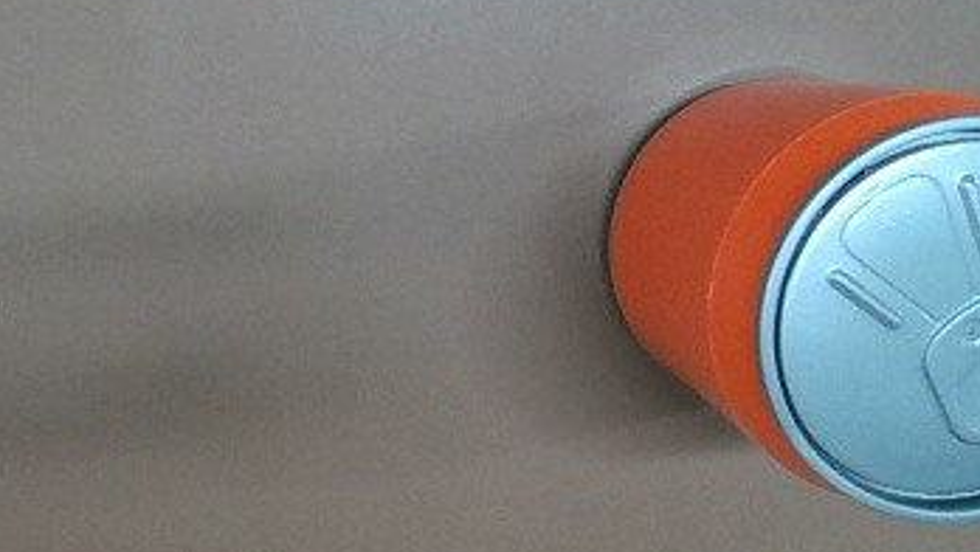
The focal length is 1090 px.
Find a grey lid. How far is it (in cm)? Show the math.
Position in the image: (967, 297)
Edges: (967, 119), (967, 516)
Apparent size = 516 − 119 = 397 px
Physical size ≈ 16.4 cm
Depth = focal length × physical size ÷ apparent size = 1090 × 16.4 ÷ 397 = 45.0 cm
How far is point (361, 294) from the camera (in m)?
0.632
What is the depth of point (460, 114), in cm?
61.4
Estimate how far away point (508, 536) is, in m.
0.659
